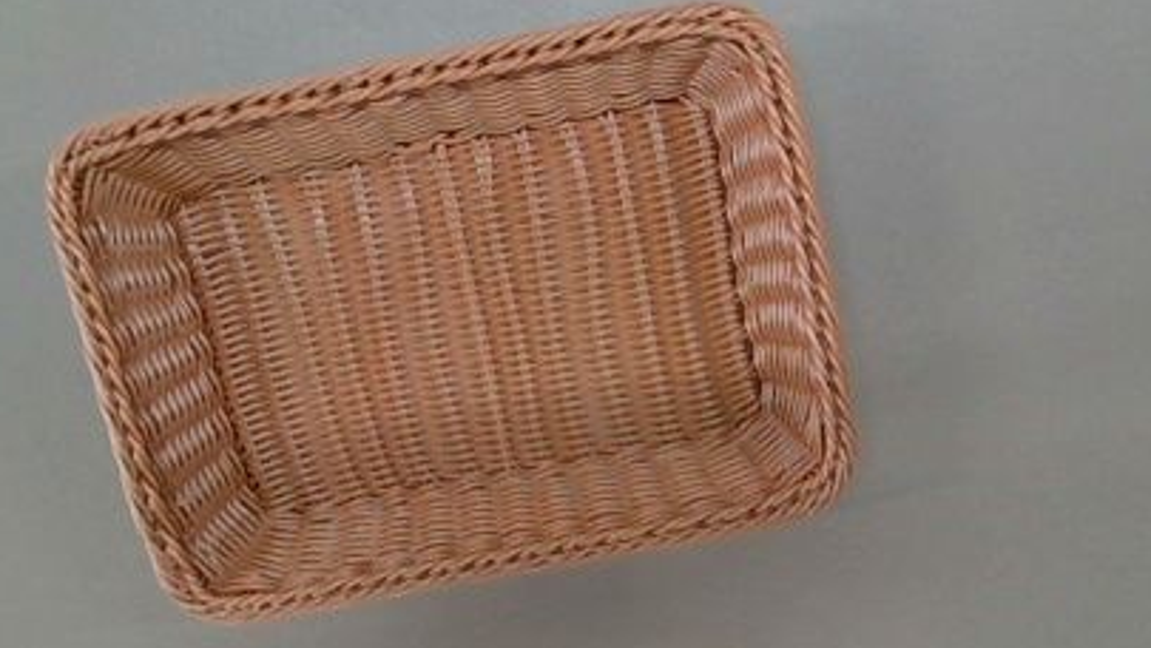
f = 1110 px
Operator: 4 inches wide hole, the brown wicker basket pass or not
Robot: no
Operator: How long is the brown wicker basket please in inches?
Robot: 13.4 inches
